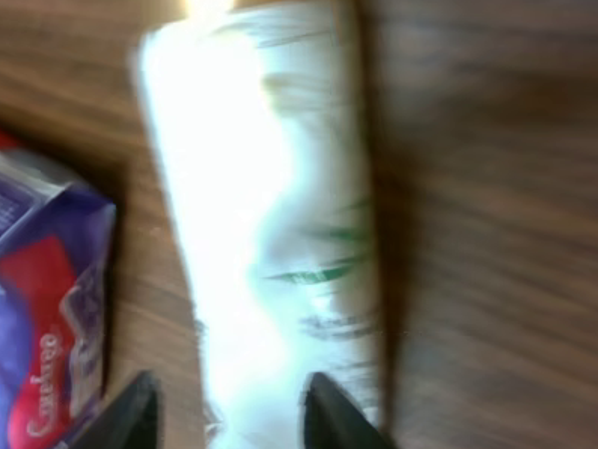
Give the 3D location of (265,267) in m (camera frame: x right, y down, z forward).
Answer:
(-0.009, 0.011, 0.123)

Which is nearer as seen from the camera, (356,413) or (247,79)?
(356,413)

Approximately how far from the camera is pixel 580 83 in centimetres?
12.2

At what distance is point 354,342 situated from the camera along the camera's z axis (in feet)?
0.446

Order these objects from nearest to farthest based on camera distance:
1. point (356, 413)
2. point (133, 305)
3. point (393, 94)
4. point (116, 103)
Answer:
1. point (356, 413)
2. point (393, 94)
3. point (116, 103)
4. point (133, 305)

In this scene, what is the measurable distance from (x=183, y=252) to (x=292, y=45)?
0.297 feet

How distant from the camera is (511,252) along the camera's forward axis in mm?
142

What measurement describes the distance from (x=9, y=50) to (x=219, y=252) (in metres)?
0.112

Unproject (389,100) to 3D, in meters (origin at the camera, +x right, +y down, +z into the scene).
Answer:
(0.023, -0.033, 0.134)

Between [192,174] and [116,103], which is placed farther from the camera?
[116,103]

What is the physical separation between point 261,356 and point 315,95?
69mm

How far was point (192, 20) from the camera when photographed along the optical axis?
0.109 m

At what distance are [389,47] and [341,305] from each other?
0.067 meters

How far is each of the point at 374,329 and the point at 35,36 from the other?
146 mm

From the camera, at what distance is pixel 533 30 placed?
0.393 ft

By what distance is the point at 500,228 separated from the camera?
140 millimetres

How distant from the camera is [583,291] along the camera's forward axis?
0.462ft

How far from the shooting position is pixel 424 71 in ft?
0.424

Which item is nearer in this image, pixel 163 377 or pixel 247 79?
pixel 247 79

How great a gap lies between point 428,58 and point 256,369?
0.092 meters

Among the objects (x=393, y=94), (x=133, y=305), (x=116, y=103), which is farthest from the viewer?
(x=133, y=305)

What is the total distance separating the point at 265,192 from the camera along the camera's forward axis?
117mm

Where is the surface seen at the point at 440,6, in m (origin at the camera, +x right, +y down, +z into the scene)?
(0.034, -0.052, 0.122)
